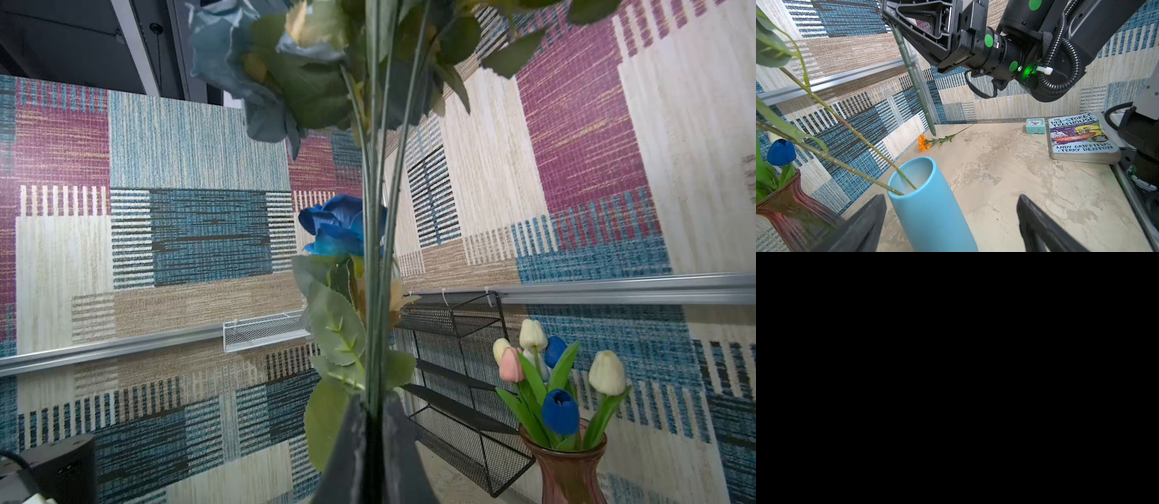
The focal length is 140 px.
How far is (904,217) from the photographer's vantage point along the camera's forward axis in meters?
0.169

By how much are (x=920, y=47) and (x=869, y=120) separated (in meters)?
0.529

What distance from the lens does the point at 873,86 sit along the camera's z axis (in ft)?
2.023

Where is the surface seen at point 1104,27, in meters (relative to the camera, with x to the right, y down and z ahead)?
(0.201, -0.114, 0.183)

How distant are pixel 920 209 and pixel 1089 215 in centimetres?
33.3

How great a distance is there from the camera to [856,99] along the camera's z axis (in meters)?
0.563

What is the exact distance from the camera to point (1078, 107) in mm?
550

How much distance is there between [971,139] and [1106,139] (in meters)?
0.405

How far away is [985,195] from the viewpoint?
374 mm

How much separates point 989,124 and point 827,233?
646mm

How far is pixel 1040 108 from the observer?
61.4 cm

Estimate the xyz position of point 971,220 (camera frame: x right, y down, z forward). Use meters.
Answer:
(0.051, 0.217, 0.331)

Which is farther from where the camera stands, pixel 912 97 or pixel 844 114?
pixel 912 97

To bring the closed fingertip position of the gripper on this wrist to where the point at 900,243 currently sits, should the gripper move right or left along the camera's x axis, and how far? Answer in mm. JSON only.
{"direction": "left", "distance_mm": 116}

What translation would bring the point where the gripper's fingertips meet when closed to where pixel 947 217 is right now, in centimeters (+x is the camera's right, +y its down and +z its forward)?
(-0.2, 6.9, 9.4)

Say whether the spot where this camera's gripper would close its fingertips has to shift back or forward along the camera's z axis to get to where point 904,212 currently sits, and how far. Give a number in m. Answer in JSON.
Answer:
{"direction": "forward", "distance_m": 0.071}

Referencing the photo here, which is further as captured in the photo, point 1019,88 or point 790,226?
point 1019,88

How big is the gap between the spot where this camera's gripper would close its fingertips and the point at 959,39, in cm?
14.8

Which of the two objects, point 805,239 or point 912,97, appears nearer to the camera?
point 805,239

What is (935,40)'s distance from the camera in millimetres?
164

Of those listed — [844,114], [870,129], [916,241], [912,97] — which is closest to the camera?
[916,241]

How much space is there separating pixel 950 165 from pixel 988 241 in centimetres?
25.6

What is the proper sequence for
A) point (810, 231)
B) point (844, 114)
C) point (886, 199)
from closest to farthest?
point (810, 231) → point (886, 199) → point (844, 114)

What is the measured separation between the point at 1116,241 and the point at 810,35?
865 mm

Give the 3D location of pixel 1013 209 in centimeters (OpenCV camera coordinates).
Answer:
(14.7, 18.9, 32.3)

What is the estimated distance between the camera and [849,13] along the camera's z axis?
53.5 centimetres

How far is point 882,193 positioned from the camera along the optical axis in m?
0.499
